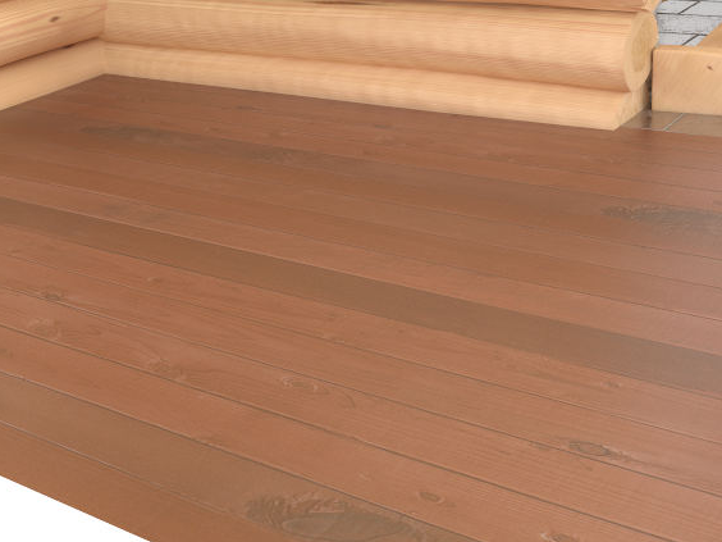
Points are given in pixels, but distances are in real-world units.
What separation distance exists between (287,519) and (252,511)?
9cm

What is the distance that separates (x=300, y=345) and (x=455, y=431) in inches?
24.9

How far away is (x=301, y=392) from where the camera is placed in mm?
2989

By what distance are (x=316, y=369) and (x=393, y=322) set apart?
331mm

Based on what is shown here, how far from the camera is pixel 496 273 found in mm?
3571

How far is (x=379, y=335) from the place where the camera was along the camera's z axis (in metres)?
3.25

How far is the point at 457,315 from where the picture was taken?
3326 mm

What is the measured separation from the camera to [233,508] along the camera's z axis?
8.36 ft

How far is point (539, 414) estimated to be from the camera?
9.22 feet

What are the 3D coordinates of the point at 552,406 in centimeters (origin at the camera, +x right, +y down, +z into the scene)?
(47, 34, 284)

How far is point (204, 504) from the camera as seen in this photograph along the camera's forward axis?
257cm

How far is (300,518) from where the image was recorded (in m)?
2.50

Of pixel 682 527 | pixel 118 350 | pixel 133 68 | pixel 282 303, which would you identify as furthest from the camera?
pixel 133 68

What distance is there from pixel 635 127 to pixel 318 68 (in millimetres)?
1628

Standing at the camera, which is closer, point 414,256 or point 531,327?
point 531,327

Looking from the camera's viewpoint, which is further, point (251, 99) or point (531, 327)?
point (251, 99)

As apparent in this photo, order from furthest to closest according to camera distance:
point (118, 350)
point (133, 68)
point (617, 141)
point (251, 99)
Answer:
point (133, 68) > point (251, 99) > point (617, 141) > point (118, 350)

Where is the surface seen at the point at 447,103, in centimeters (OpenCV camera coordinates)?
(39, -76, 516)

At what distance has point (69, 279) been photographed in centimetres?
377

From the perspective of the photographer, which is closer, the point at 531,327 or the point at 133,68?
the point at 531,327

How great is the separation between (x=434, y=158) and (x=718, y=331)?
1746 millimetres

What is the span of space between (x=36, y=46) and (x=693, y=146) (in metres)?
3.45

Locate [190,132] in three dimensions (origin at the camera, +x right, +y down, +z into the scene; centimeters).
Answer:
(-79, -64, 521)
